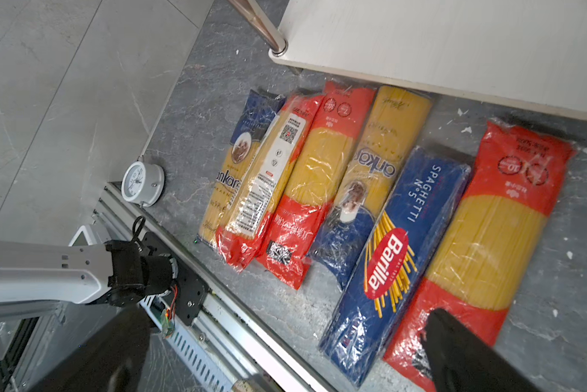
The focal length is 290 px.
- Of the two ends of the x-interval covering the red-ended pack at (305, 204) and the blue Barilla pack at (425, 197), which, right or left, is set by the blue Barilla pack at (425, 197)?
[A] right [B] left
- A
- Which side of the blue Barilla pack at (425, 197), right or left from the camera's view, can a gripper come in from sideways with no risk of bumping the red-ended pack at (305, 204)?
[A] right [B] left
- A
